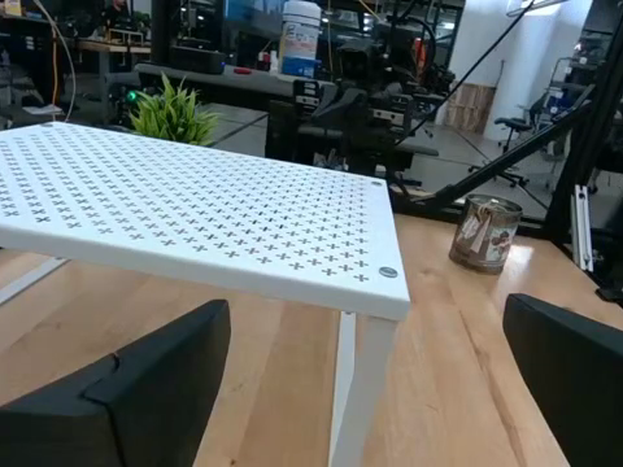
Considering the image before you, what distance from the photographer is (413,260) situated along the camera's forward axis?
56.6 cm

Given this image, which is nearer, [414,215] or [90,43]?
[414,215]

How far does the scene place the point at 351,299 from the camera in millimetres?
194

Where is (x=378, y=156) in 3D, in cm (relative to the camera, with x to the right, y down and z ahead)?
(11.8, -13.5, 73.7)

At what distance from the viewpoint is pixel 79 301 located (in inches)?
14.92

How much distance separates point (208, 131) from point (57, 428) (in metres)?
0.617

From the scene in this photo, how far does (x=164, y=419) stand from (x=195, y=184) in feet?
0.794

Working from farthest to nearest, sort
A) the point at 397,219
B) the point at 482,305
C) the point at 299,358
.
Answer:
1. the point at 397,219
2. the point at 482,305
3. the point at 299,358

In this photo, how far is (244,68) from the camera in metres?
1.246

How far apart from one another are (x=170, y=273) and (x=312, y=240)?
78mm

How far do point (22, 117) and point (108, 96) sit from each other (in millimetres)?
730

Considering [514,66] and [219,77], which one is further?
[514,66]

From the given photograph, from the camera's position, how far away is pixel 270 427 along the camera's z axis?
28.2cm

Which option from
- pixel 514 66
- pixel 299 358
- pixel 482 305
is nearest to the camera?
pixel 299 358

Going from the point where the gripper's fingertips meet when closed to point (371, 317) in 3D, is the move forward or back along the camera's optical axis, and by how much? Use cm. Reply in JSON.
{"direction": "forward", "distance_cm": 9.0}

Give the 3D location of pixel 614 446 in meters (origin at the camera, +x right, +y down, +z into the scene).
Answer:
(0.052, 0.037, 0.069)

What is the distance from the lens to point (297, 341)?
1.217ft

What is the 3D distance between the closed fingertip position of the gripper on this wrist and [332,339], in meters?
0.283

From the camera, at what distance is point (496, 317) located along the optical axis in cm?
45.7

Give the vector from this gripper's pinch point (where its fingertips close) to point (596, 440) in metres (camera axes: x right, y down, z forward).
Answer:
(0.038, 0.017, -0.036)

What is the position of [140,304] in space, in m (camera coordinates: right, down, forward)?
(-0.156, 0.065, 0.389)

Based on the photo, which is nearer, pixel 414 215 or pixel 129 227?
pixel 129 227

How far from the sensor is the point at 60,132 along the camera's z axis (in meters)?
0.370

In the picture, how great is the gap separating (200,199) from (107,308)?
0.572 feet

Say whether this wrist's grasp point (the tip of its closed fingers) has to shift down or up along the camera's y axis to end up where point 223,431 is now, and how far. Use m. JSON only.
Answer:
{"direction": "down", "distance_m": 0.109}

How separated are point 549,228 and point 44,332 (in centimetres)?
74.9

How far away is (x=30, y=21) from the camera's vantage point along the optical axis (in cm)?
333.6
